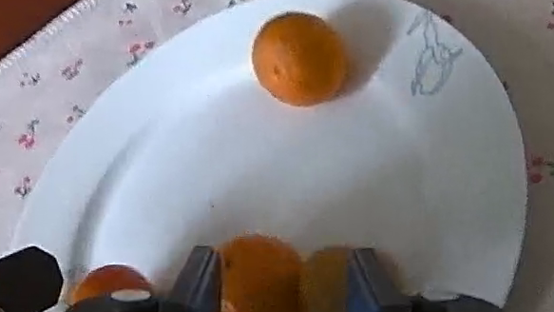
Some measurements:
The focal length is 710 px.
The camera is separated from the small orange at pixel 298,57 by 247 millimeters.
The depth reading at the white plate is 284 millimeters.
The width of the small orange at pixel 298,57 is 35 millimeters.
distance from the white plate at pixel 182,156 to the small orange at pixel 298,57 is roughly 70 millimeters
